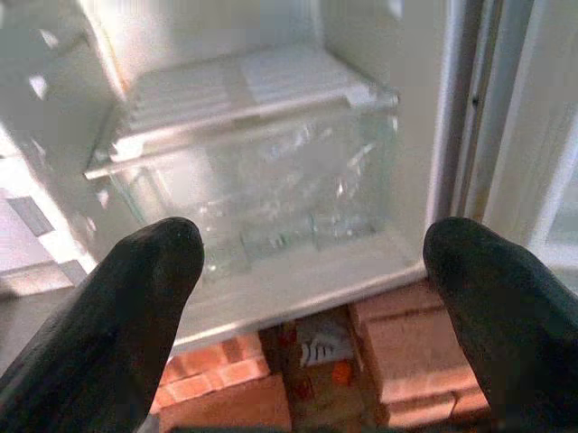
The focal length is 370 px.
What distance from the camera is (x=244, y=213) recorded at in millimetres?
481

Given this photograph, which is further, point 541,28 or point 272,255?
point 272,255

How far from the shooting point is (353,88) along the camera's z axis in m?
0.40

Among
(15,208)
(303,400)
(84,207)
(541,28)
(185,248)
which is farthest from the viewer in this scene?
(303,400)

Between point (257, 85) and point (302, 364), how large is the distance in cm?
48.0

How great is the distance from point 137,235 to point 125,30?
22.54 inches

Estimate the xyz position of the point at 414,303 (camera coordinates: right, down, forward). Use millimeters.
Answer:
(166, 122, 508)

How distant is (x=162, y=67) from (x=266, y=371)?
1.642 feet

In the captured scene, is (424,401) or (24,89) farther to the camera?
(424,401)

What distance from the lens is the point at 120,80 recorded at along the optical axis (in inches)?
21.50

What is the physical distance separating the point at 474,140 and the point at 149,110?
35.1cm

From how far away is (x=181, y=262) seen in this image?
8.9 cm

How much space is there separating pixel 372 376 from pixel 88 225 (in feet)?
1.29

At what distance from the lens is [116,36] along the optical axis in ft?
1.76

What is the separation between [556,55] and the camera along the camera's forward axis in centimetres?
24.4

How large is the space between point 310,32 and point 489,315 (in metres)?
0.60

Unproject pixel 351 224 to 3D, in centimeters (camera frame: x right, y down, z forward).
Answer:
(8.4, 1.3, 53.5)

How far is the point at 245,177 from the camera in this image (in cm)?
44.6

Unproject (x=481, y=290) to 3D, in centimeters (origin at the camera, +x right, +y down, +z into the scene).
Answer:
(3.8, 1.5, 7.5)

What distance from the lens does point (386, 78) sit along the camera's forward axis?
0.43 metres

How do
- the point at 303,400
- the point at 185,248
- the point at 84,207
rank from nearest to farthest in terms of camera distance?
the point at 185,248, the point at 84,207, the point at 303,400

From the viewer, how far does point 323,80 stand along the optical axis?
42.0 cm

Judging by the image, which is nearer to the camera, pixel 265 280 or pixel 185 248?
pixel 185 248
